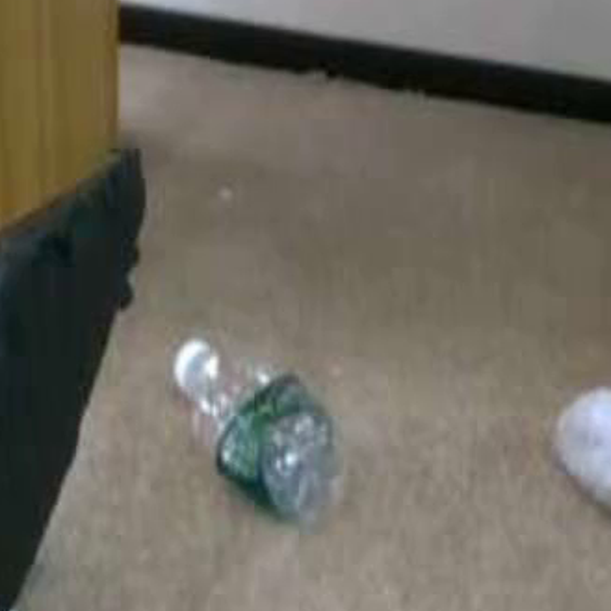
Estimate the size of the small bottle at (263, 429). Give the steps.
Real size ≈ 15.7 cm
Endpoints: (181, 347), (331, 497)
Apparent size = √((331 - 181)² + (497 - 347)²) = 212 px
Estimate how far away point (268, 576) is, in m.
0.565
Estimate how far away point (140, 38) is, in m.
1.309
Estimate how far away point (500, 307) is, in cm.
85.1
